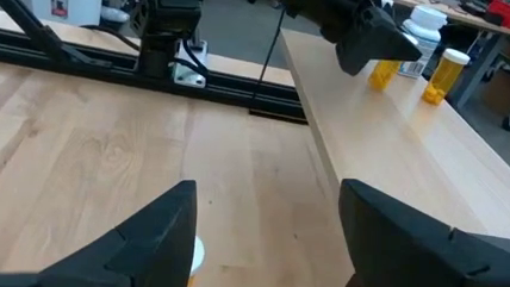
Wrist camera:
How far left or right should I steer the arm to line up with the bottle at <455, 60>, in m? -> Best guess: 0.234 m right.
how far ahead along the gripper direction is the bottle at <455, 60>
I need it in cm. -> Something like 32.1 cm.
